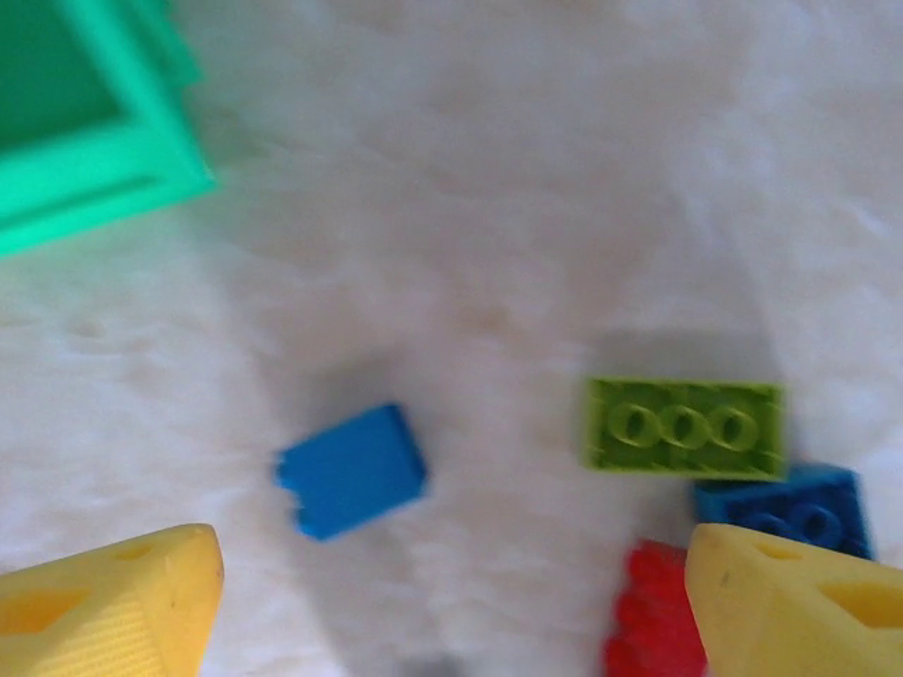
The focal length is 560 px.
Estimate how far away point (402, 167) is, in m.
0.210
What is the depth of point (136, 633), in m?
0.070
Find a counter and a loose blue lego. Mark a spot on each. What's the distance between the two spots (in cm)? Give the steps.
Counter: pixel (494, 212), depth ~ 20.9 cm
Loose blue lego: pixel (350, 470), depth ~ 17.3 cm
Difference in the image plane ~ 10.1 cm
Depth difference = 20.9 - 17.3 = 3.6 cm
Distance = sqrt(difference in the image plane**2 + depth difference**2) = sqrt(10.1**2 + 3.6**2) = 10.7 cm
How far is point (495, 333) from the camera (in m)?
0.207
